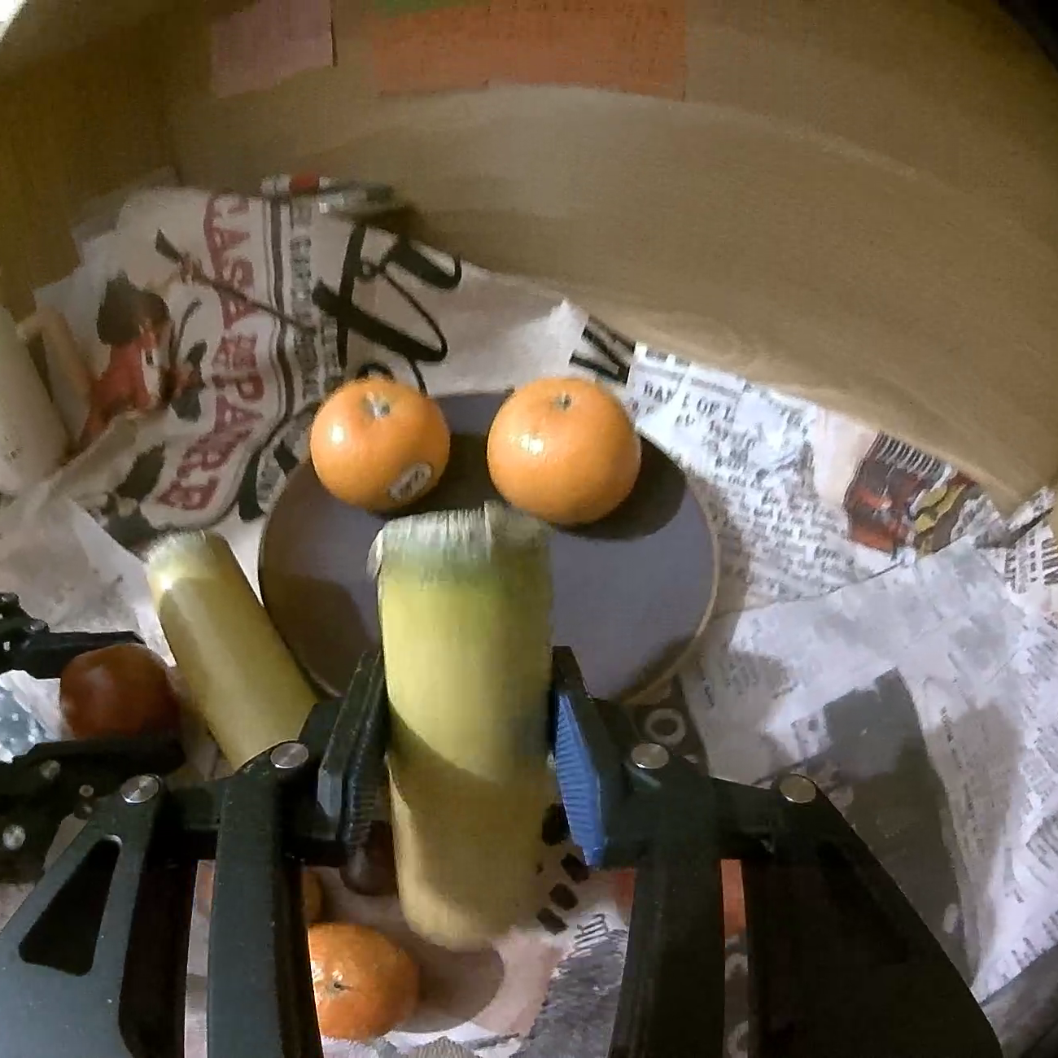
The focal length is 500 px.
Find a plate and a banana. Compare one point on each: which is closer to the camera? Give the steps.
Plate: pixel (641, 595), depth ≈ 19.1 cm
Banana: pixel (466, 652), depth ≈ 9.0 cm
Comparison: 9.0 < 19.1
Closer to the camera: banana
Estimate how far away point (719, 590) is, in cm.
20.0
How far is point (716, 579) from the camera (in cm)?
18.1
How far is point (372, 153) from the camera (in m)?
0.278
